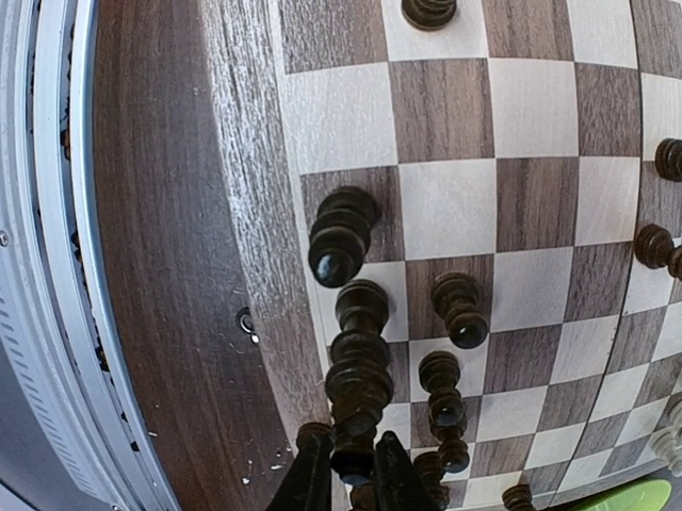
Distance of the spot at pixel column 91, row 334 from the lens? 6.7 inches
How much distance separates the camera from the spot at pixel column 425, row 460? 5.6 inches
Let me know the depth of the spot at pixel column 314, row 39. 3.6 inches
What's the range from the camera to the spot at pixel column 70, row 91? 4.8 inches
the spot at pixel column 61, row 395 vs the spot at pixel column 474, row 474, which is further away the spot at pixel column 61, row 395
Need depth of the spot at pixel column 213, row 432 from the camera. 7.3 inches
